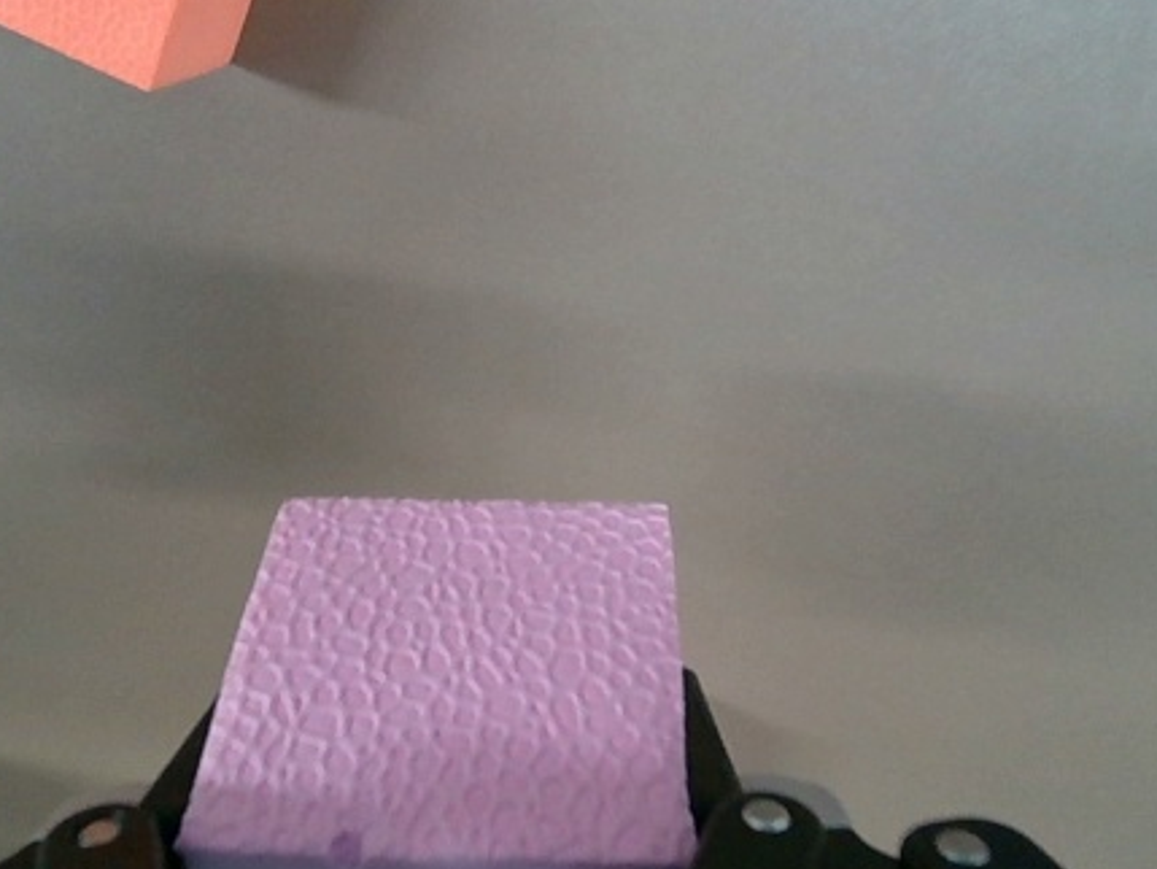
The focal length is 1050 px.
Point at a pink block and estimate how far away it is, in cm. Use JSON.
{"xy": [457, 670], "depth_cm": 12.6}
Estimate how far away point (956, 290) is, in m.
0.308
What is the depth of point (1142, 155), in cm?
29.1
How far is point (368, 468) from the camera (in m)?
0.342
